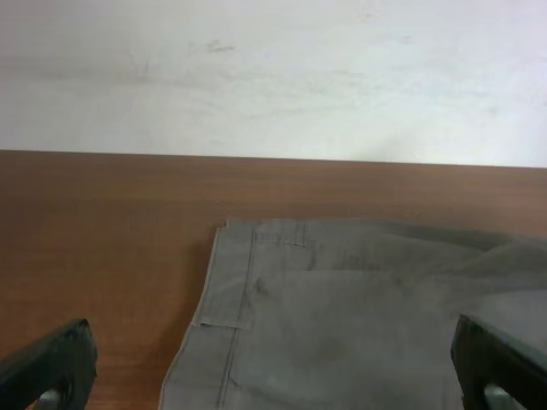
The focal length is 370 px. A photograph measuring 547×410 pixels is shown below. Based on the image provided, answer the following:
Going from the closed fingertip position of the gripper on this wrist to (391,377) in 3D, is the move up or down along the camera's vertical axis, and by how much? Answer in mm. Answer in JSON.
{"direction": "down", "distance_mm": 99}

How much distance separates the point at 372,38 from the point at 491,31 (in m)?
0.18

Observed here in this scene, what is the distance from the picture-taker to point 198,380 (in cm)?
27.2

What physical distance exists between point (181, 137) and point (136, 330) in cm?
36.8

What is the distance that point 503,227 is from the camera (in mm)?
481

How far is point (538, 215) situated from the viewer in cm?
51.4

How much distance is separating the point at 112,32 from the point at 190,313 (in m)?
0.42

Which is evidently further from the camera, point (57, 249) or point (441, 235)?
point (441, 235)

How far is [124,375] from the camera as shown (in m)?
0.27

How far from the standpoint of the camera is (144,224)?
441 millimetres

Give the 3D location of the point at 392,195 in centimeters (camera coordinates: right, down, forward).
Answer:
(17.5, -1.4, 54.3)

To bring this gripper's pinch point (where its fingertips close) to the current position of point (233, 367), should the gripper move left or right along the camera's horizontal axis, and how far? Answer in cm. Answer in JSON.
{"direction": "left", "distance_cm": 3.1}

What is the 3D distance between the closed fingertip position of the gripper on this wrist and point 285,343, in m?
0.23

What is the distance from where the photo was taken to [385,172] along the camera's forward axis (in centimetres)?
61.0

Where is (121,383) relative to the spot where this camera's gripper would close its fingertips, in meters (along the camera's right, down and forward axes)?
(-0.110, 0.095, 0.172)

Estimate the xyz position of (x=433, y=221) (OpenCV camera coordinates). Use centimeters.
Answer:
(21.2, 2.2, 48.6)

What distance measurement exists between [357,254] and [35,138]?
1.749 ft

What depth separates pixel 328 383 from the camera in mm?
276

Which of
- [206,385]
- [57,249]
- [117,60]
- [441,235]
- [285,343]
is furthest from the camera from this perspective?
[117,60]

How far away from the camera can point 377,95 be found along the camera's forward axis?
0.59m

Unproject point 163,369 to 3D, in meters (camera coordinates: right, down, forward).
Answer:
(-0.083, 0.124, 0.279)

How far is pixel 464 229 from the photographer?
0.47 meters

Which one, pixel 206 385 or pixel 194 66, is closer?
pixel 206 385

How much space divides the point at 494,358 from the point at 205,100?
1.835ft

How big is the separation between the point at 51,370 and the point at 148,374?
0.22 meters

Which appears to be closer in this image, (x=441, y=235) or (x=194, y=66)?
(x=441, y=235)

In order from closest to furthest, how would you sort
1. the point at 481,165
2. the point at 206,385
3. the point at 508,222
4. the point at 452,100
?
the point at 206,385
the point at 508,222
the point at 452,100
the point at 481,165
